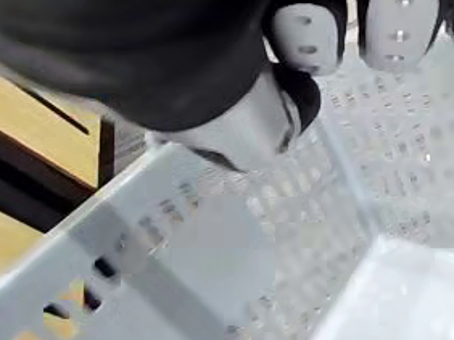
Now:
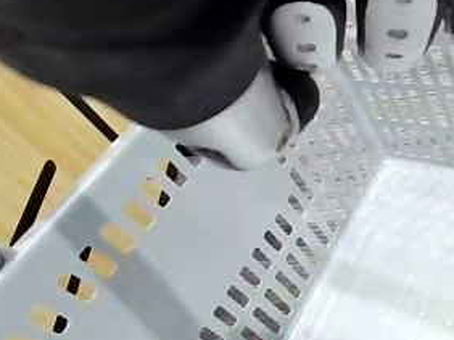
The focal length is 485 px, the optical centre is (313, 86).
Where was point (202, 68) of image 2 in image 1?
on the gripper
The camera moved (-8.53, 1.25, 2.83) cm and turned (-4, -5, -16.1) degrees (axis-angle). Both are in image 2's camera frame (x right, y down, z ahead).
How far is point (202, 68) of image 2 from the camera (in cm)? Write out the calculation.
Same point in image 1: it moves with the camera, so can't triangulate
Depth ≈ 7.6 cm
